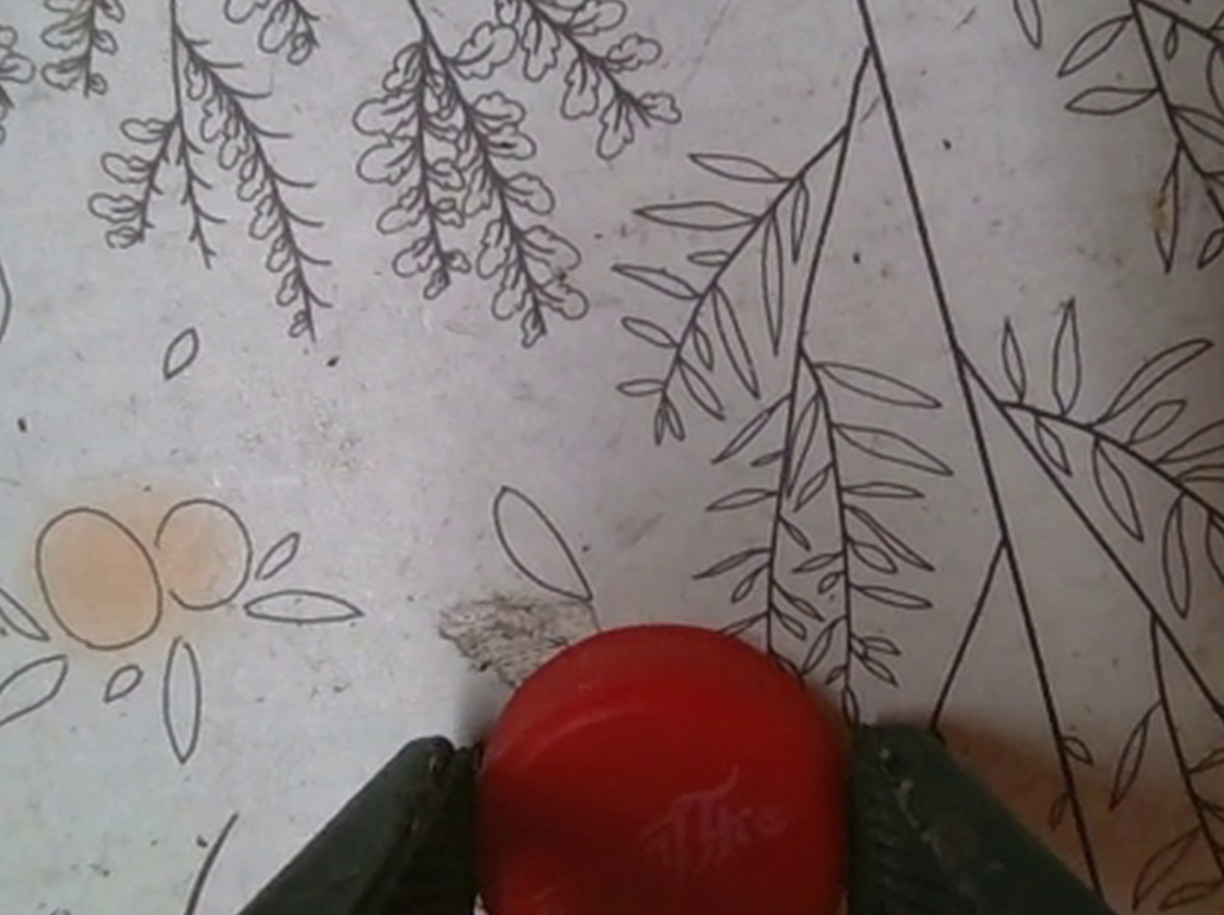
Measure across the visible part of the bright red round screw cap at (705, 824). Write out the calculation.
Real size ~ 2.9 cm
Edges: (478, 824), (843, 824)
Size in pixels = 843 - 478 = 365 px
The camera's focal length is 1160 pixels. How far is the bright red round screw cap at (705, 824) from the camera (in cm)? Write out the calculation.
Depth = focal length * real size / size in pixels = 1160 * 2.9 / 365 = 9.2 cm
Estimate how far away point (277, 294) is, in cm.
9.4
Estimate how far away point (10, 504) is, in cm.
9.9
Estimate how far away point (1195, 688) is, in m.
0.09
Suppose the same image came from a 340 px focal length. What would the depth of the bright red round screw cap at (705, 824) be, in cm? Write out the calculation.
Depth = focal length * real size / size in pixels = 340 * 2.9 / 365 = 2.7 cm
